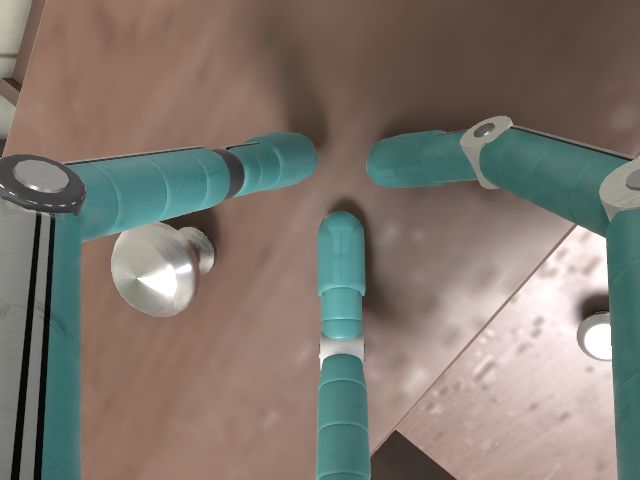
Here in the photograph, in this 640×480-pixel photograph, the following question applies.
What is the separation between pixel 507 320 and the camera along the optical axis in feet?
1.38

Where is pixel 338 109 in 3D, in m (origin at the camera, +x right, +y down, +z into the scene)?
(0.006, -0.042, 0.178)

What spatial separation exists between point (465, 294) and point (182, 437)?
0.14m

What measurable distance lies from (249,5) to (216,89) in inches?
1.18

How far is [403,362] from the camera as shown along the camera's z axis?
7.58 inches

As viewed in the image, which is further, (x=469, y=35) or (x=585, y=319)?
(x=585, y=319)

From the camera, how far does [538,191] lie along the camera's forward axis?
0.11 metres

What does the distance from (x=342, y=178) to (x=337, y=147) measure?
10mm

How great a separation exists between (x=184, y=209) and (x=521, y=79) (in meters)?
0.10

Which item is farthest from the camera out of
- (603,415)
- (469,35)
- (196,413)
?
(603,415)

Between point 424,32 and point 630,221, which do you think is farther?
point 424,32

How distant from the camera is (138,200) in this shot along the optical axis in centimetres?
10.6

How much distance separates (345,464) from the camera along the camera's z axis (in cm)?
14.1

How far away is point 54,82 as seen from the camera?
22.1cm

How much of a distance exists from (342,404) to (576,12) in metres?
0.12

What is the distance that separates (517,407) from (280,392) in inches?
11.21

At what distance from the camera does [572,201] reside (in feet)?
0.33

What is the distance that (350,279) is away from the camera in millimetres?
170

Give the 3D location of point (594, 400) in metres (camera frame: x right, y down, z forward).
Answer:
(0.202, 0.118, 0.410)

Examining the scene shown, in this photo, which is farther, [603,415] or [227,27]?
[603,415]

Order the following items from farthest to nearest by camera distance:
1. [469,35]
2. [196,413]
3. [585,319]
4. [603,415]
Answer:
[603,415], [585,319], [196,413], [469,35]

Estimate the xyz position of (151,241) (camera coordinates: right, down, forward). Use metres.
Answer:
(-0.055, 0.000, 0.183)

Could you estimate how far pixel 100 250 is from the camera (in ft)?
0.77
